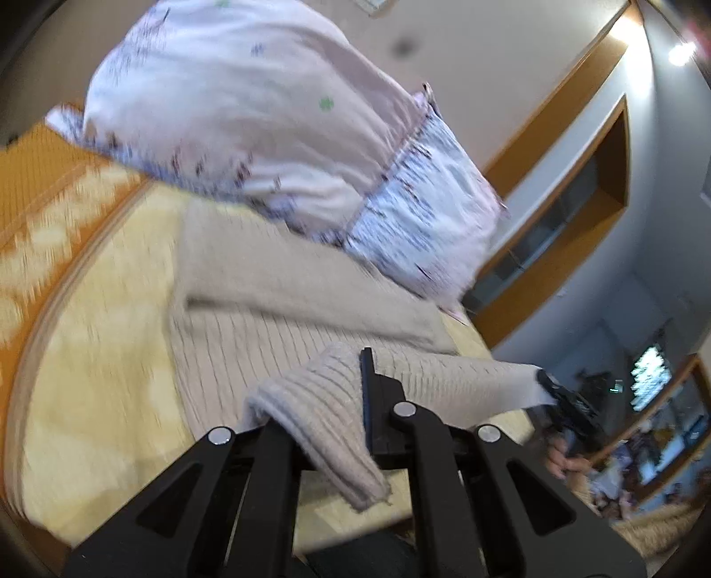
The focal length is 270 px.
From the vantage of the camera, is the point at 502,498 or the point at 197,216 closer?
the point at 502,498

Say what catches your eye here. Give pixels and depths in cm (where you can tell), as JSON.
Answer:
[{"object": "yellow bed cover", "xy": [102, 311]}, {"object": "orange patterned blanket", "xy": [40, 214]}, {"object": "beige ribbed knit sweater", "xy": [276, 320], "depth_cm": 26.8}]

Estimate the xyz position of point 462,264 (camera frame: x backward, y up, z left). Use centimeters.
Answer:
(-62.3, 6.2, -26.1)

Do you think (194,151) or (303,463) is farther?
(194,151)

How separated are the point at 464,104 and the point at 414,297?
0.486 meters

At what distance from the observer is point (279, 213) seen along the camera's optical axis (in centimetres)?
41.2

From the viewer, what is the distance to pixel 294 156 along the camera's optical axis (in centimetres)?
36.7

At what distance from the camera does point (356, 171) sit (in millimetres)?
448

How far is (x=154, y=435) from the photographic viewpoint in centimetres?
11.8

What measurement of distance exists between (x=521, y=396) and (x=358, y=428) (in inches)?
12.19

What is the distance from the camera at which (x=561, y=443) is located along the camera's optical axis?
268 millimetres

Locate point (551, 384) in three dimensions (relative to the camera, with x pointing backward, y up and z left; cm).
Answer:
(-29.8, -13.5, -28.2)

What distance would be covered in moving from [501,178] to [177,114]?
824 mm

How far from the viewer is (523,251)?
5.187 feet

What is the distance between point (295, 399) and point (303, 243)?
36.8cm

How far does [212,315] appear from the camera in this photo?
0.209 meters

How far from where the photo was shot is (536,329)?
1837mm

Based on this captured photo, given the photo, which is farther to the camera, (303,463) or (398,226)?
(398,226)
